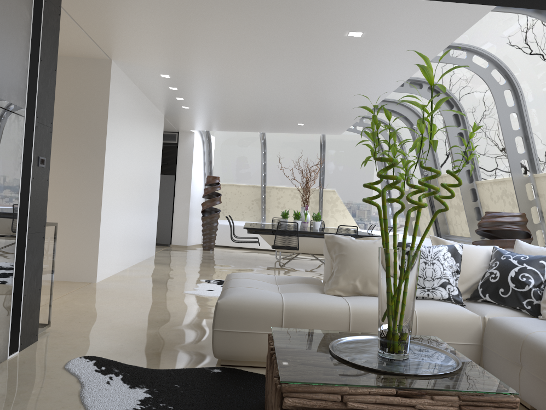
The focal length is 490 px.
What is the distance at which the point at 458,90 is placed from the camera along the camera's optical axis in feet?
23.8

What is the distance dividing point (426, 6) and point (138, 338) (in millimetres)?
3642

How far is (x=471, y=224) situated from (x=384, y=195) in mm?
5810

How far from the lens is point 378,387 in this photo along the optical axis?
6.37 feet

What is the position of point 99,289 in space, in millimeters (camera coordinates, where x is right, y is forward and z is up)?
(-2078, 5828, -1016)

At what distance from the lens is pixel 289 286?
3.90 metres

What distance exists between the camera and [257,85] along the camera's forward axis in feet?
23.4

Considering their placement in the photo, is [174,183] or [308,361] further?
[174,183]

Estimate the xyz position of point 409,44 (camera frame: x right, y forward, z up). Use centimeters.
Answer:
(143, 507, 167)

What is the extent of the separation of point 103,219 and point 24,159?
10.6 ft

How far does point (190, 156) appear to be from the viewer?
40.0 ft

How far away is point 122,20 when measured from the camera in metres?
4.91

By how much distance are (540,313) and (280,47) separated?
146 inches

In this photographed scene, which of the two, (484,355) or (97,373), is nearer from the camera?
(97,373)

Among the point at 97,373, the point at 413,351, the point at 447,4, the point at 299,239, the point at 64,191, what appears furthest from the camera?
the point at 299,239

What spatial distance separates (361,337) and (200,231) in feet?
35.0

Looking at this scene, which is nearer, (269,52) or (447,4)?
(447,4)

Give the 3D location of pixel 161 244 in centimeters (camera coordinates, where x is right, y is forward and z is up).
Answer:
(-283, 1235, -101)

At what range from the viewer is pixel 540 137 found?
5784 mm

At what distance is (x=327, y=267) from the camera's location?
4421 mm

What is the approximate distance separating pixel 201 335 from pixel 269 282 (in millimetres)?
725

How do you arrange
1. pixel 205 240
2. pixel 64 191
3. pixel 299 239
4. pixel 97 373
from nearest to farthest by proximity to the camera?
1. pixel 97 373
2. pixel 64 191
3. pixel 299 239
4. pixel 205 240

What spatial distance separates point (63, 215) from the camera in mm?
6262
